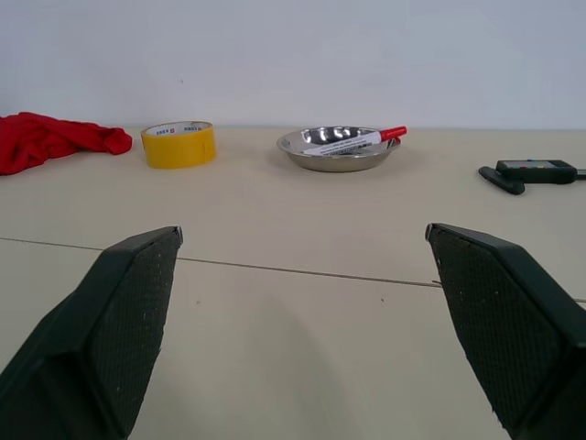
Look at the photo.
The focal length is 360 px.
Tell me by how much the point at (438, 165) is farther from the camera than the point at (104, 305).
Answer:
377 millimeters
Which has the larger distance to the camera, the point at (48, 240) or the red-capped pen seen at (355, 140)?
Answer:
The red-capped pen seen at (355, 140)
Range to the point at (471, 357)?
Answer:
80 millimeters
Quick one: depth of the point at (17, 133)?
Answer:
523 millimeters
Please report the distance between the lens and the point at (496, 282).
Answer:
71 millimeters
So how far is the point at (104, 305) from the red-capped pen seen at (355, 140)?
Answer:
434 millimeters
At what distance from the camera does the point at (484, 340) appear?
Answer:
75 millimeters
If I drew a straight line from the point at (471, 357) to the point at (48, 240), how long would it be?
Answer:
353 millimeters
